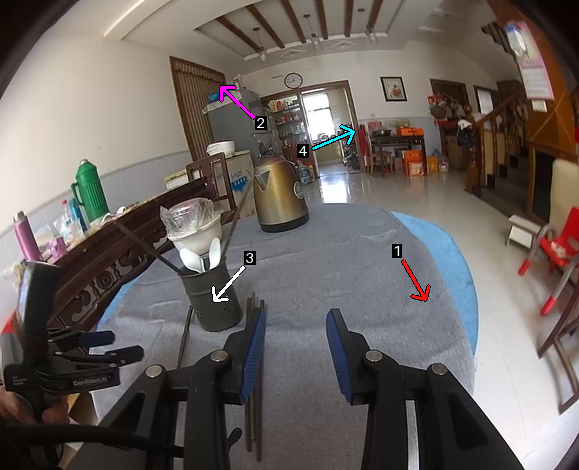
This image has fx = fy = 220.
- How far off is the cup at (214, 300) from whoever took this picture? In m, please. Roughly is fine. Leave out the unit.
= 0.3
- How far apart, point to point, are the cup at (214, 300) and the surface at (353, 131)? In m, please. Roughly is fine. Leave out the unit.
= 4.6
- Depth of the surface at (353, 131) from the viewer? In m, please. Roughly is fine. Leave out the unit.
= 3.8
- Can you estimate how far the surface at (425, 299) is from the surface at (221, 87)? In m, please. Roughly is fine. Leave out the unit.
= 4.1
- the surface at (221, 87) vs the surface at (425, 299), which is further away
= surface at (221, 87)
